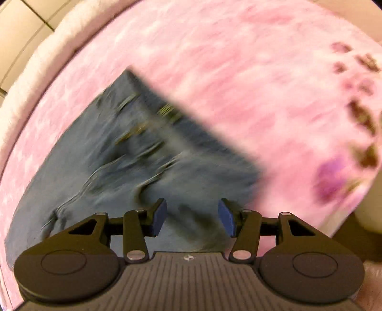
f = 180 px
the spot at pixel 252,80 z distance from camera = 218 mm.
the pink blanket seen at 251,72 distance to camera = 223 mm.
the spot at pixel 118,174 or the spot at pixel 270,161 farther away = The spot at pixel 118,174.
